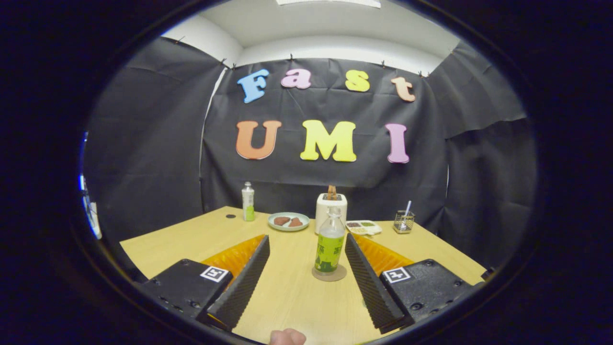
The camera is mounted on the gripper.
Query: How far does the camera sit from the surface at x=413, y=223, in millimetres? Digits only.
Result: 571
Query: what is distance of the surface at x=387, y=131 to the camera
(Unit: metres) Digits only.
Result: 0.893
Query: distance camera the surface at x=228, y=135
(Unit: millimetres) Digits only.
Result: 922
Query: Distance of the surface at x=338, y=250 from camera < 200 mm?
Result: no
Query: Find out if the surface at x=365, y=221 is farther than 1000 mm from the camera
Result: no
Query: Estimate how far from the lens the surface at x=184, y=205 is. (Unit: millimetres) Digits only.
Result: 727
